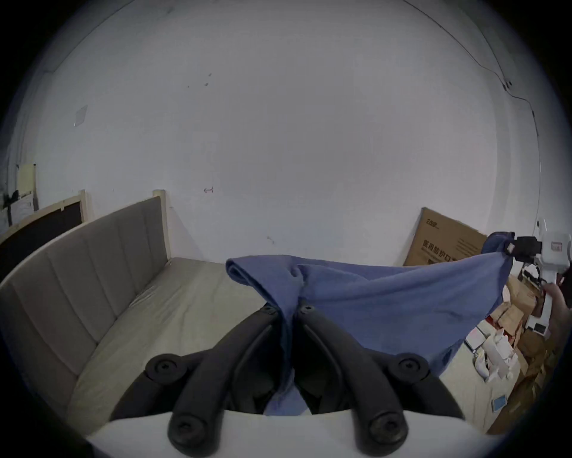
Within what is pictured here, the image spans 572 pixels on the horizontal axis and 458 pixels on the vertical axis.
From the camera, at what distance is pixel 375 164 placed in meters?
0.760

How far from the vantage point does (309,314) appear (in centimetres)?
8.6

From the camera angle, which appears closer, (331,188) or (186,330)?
(186,330)

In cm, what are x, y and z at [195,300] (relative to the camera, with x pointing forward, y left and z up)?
(58.5, 36.5, -28.4)

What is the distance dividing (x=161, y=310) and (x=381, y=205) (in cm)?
115.0

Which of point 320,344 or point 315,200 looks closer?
point 320,344

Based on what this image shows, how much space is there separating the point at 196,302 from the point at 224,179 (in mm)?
555

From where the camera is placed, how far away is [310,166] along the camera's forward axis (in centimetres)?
74.9

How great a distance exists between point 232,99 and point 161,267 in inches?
35.22

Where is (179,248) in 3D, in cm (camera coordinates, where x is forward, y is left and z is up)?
(83.6, 60.3, -10.6)

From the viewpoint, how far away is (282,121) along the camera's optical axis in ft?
2.184

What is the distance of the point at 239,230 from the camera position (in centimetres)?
83.0

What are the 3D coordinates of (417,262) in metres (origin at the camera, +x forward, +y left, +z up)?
(0.869, -0.848, -0.213)

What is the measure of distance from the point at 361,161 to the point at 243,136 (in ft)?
1.898

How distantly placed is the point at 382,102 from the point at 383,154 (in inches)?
11.80

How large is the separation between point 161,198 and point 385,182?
1.180 meters

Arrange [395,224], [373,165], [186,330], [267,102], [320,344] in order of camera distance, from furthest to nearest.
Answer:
[395,224]
[373,165]
[267,102]
[186,330]
[320,344]

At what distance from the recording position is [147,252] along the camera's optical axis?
60.5 cm

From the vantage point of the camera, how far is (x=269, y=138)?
0.690m

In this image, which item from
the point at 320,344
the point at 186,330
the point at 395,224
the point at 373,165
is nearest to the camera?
the point at 320,344

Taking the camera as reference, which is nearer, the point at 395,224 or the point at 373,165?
the point at 373,165

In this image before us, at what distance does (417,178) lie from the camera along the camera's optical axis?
796 mm

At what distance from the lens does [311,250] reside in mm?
899
